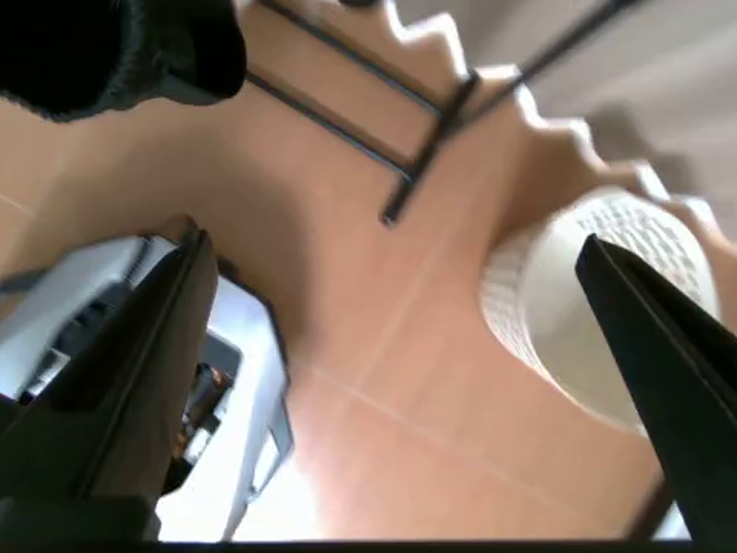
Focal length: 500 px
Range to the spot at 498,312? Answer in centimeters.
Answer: 107.0 centimeters
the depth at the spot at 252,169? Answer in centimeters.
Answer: 115.1 centimeters
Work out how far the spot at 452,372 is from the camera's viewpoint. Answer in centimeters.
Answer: 123.9 centimeters
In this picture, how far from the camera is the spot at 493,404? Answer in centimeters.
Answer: 125.9 centimeters
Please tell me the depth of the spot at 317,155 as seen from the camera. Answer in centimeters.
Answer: 116.8 centimeters
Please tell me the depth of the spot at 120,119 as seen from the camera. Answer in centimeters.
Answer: 110.6 centimeters
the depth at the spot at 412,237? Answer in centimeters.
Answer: 120.8 centimeters
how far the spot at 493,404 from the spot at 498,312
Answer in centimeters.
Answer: 31.1 centimeters
